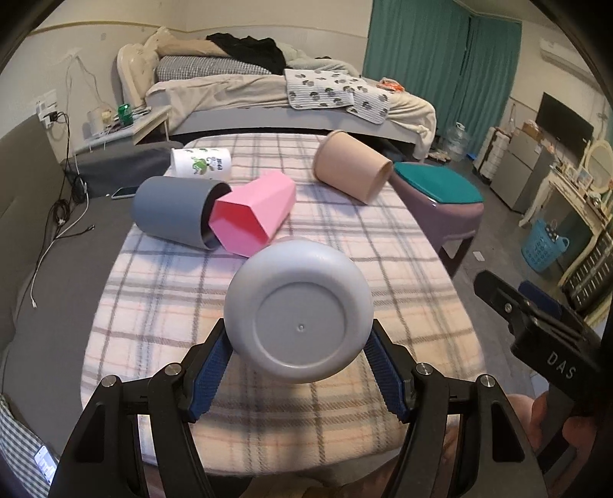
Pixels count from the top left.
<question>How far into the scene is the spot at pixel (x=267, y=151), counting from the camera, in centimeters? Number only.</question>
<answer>42.3</answer>
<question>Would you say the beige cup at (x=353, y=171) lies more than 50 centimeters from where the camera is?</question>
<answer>no</answer>
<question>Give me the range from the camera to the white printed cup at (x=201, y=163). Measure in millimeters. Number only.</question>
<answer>274</answer>
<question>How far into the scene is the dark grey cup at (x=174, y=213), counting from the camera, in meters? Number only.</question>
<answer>0.197</answer>
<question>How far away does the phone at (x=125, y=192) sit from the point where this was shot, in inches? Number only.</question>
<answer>25.0</answer>
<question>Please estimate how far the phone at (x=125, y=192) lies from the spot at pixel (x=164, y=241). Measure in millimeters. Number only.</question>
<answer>636</answer>
